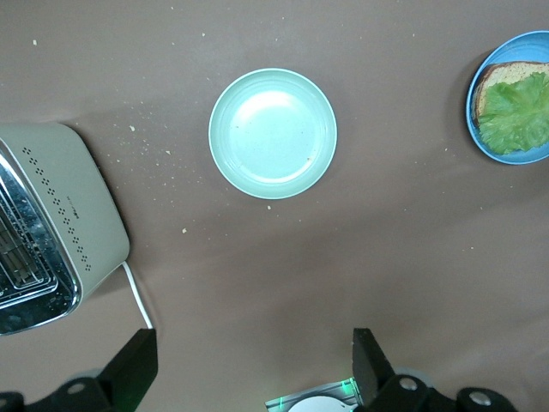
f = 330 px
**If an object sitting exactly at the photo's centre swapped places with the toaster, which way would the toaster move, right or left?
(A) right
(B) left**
A

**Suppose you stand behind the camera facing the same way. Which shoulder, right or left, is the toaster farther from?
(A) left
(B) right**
B

